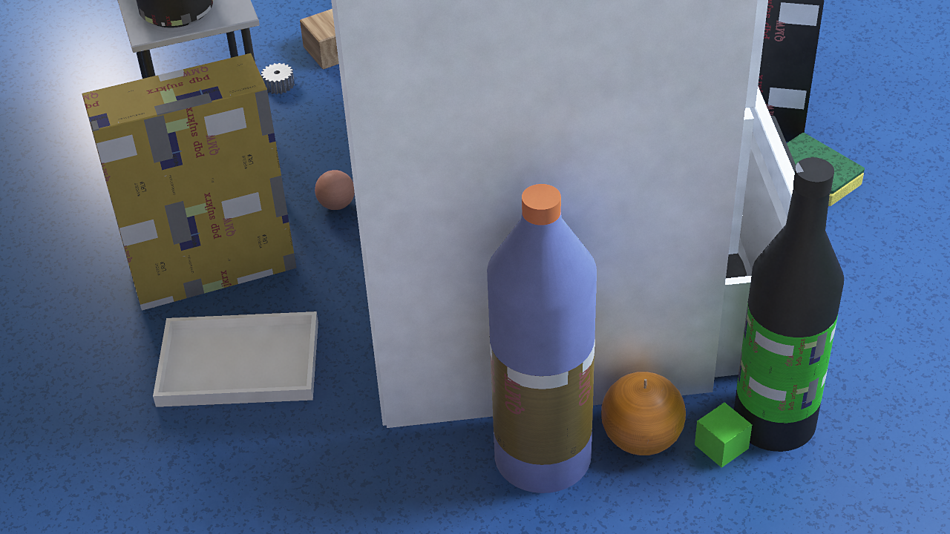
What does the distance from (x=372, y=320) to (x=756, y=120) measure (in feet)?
1.455

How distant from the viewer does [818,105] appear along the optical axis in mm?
1700

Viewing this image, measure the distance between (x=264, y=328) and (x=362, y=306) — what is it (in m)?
0.100

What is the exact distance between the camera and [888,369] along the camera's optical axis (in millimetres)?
1404

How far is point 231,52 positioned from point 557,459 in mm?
660

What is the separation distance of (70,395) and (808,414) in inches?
27.27

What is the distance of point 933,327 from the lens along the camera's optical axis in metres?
1.441

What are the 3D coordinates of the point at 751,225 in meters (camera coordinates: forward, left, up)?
(1.476, -0.276, 0.042)

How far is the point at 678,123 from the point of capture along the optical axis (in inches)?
45.74

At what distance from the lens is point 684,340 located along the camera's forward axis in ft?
4.385

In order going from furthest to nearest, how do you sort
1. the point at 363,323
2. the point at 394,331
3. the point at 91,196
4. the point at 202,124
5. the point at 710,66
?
the point at 91,196
the point at 363,323
the point at 202,124
the point at 394,331
the point at 710,66

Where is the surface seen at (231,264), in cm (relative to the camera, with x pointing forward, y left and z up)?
(149.8, 24.7, 0.3)

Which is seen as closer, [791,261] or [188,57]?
[791,261]

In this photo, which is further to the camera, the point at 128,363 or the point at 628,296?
the point at 128,363

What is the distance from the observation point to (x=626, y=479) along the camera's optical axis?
132.0 cm

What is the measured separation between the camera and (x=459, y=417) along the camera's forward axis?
137.4 cm

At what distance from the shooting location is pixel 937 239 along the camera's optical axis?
1.531 meters

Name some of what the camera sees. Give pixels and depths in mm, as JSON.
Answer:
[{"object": "ball", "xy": [335, 190], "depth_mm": 1568}, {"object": "bottle", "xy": [542, 348], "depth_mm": 1182}]
